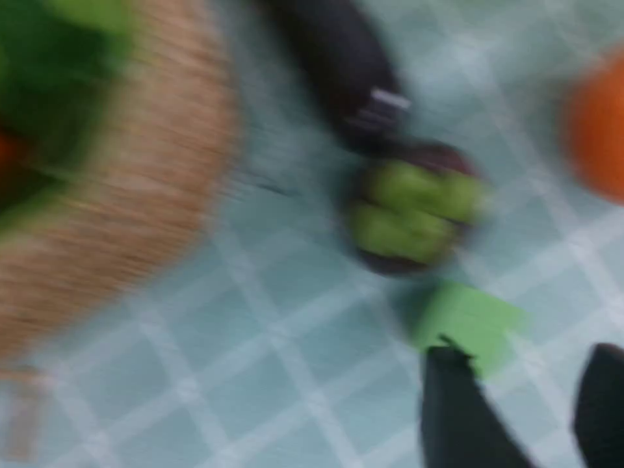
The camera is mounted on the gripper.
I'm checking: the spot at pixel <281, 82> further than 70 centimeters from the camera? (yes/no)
No.
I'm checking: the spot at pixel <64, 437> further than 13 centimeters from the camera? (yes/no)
Yes.
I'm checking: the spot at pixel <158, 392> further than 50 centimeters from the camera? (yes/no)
No.
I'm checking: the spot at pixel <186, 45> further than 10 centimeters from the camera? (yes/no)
Yes.
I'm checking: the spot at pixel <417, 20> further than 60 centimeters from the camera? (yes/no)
No.
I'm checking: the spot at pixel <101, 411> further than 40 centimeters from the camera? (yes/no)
No.
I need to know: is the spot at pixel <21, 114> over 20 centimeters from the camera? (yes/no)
Yes.
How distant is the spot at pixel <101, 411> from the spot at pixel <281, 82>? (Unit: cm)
~18.4 centimeters
